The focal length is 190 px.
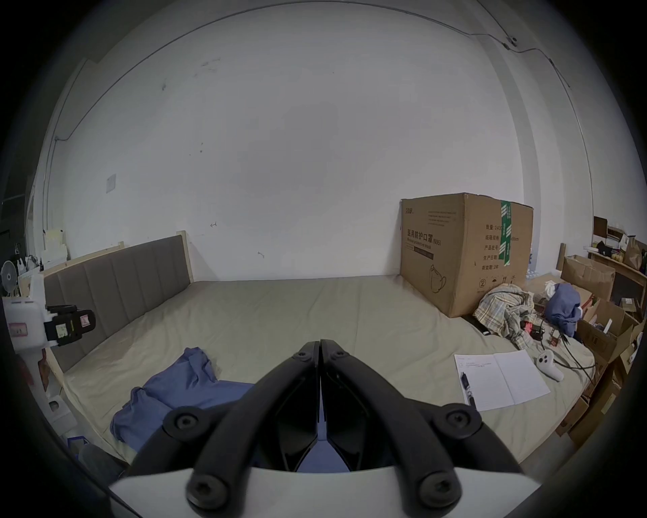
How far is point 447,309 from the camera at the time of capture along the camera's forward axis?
2.220 feet

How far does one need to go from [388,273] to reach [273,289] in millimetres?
746

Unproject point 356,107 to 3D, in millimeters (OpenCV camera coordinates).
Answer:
(212, -972, 963)

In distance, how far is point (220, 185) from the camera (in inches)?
43.07

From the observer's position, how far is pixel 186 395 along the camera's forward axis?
31.7cm

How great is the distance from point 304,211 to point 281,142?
474mm

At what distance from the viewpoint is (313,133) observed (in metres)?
1.02

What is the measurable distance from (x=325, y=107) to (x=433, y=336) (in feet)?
4.42

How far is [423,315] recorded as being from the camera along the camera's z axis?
692 millimetres

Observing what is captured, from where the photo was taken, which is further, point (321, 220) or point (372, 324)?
point (321, 220)

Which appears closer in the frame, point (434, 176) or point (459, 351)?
point (459, 351)

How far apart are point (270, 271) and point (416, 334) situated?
95.2 cm

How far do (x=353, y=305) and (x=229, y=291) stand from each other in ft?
2.35

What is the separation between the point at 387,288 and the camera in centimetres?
99.9

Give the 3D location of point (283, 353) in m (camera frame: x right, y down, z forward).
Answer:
(-0.123, 0.287, 0.531)

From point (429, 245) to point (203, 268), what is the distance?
144.9 cm

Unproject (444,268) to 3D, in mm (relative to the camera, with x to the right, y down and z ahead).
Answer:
(513, 37, 709)

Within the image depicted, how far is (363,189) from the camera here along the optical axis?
1109 mm

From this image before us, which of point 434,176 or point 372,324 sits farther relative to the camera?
point 434,176

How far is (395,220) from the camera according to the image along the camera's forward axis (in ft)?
3.80

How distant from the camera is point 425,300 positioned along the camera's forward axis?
81.8cm

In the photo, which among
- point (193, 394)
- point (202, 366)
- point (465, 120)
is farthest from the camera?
point (465, 120)

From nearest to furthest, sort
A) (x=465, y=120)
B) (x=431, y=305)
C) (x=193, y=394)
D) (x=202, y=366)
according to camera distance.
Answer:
1. (x=193, y=394)
2. (x=202, y=366)
3. (x=431, y=305)
4. (x=465, y=120)
